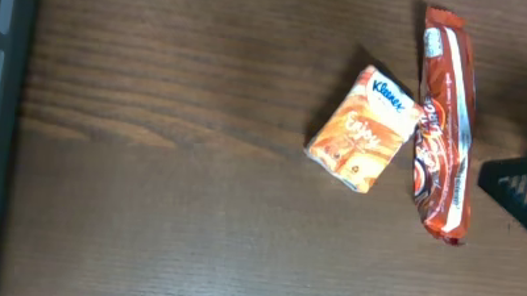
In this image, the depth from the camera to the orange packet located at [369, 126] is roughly 29.0 centimeters.
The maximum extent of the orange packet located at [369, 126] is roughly 7.5 centimeters.
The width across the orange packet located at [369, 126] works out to 5.0 centimeters.
